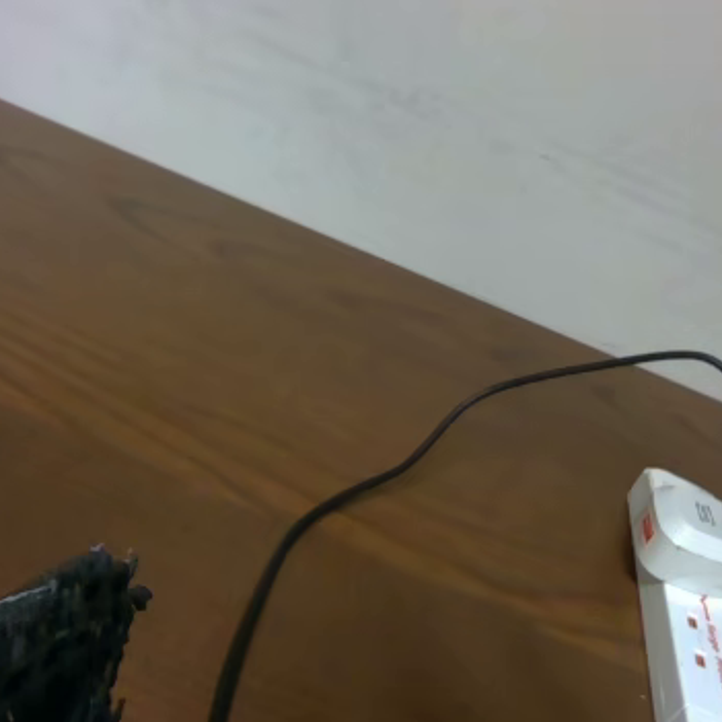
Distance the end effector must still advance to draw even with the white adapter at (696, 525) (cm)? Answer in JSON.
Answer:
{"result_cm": 20}
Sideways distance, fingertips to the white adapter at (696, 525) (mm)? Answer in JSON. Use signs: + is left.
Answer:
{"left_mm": -125}
